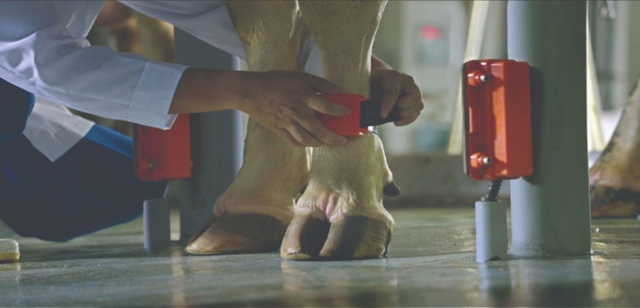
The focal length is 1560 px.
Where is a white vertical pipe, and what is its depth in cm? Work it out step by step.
Pixel: (490, 231)
Edge pixels: (490, 201), (490, 260)
Apparent size = 260 − 201 = 59 px
Real size ≈ 7.3 cm
Depth = focal length × real size ÷ apparent size = 1560 × 7.3 ÷ 59 = 193.0 cm
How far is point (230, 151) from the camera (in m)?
2.496
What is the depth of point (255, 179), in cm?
223.9
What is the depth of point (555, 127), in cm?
193.9
